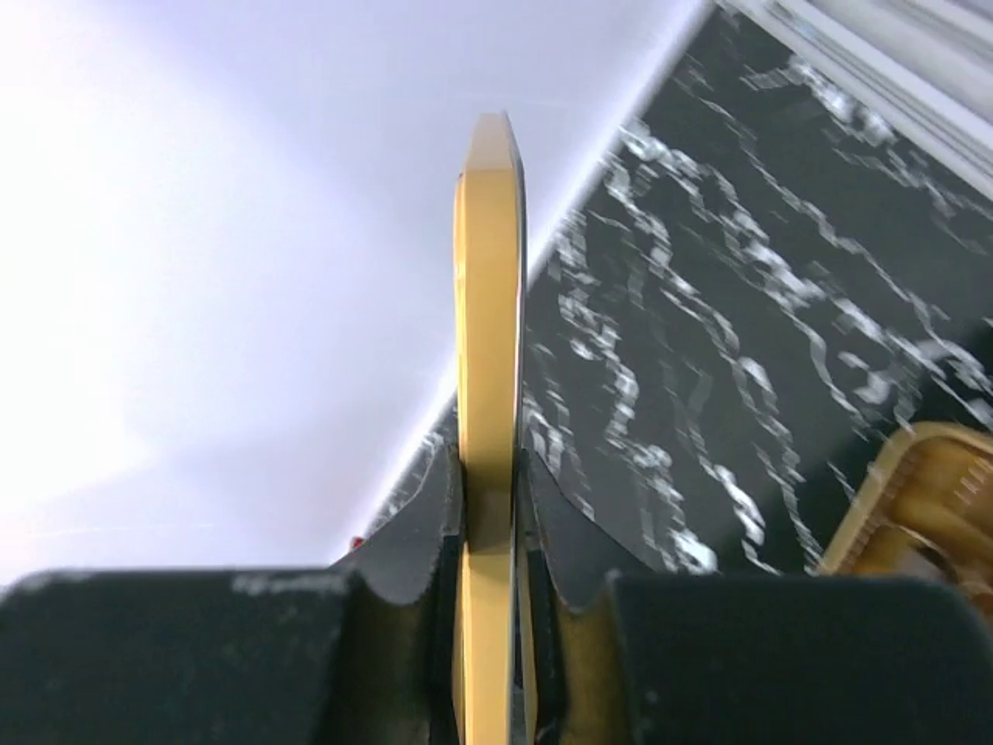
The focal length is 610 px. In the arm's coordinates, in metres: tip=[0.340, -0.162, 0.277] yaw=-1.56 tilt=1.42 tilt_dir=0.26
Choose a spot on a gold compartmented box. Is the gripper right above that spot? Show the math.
Gold compartmented box: at (919, 520)
Going straight down, the gripper lands at: (941, 529)
Gap right in the image ~ -0.007 m
Gap up in the image ~ 0.004 m
Image right, in the arm's axes = (cos(yaw), sin(yaw)) = (cos(-1.56), sin(-1.56)) = (0.011, -1.000)
Image up, in the arm's axes = (-sin(yaw), cos(yaw)) = (1.000, 0.011)
Move = gap right * image right + gap up * image up = -0.007 * (0.011, -1.000) + 0.004 * (1.000, 0.011) = (0.004, 0.007) m
Target = tip + move = (0.340, -0.162) + (0.004, 0.007) = (0.344, -0.155) m
Length of the move = sqrt(0.004**2 + 0.007**2) = 0.008 m
Lined up (within 0.02 m)? 0.008 < 0.02, so yes
